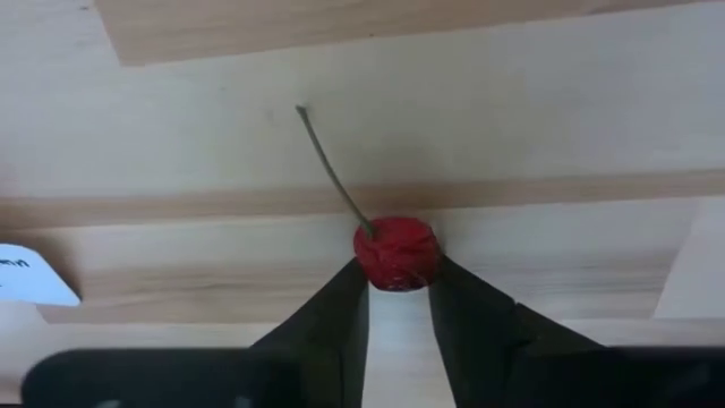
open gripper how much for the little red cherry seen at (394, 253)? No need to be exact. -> About 2 cm.
